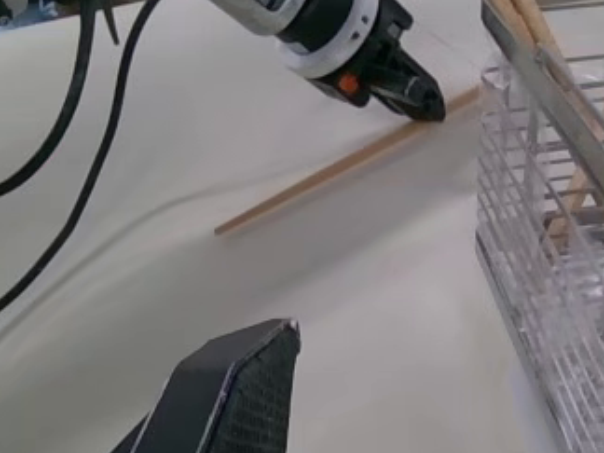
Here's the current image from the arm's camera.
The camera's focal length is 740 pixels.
1. distance camera the surface at x=526, y=386
In mm, please. Digits only.
301
2. distance camera the surface at x=176, y=446
In mm, please. Digits only.
66
3. distance camera the surface at x=392, y=280
In mm, please. Digits only.
366
4. distance camera the surface at x=64, y=412
In mm, please. Digits only.
324
5. distance camera the surface at x=62, y=321
In mm, please. Digits only.
370
6. distance camera the surface at x=97, y=302
In mm, please. Digits only.
378
7. Quick one: depth of the surface at x=481, y=329? In mm, please. Digits only.
333
